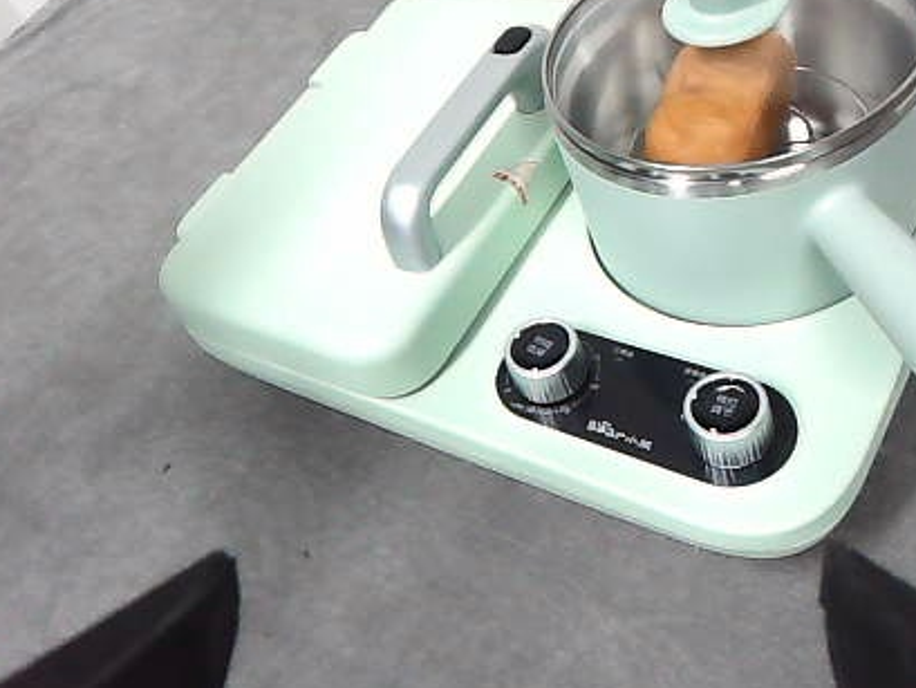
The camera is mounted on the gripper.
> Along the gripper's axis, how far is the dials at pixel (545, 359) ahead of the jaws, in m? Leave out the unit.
0.287
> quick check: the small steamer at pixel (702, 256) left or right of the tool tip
right
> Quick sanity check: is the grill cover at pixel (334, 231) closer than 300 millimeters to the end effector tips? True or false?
false
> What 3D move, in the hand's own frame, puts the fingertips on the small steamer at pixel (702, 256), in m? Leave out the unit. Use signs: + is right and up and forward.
+0.068, -0.041, +0.279
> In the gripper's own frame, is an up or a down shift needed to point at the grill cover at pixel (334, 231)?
down
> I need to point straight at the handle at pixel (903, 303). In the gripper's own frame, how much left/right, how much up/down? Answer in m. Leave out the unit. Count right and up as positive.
+0.125, -0.039
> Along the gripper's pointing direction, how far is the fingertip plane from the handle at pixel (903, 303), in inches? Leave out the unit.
8.5
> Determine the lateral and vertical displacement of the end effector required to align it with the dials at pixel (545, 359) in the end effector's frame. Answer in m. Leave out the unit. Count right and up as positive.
+0.007, -0.089
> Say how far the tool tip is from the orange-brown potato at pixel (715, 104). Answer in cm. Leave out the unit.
31.1
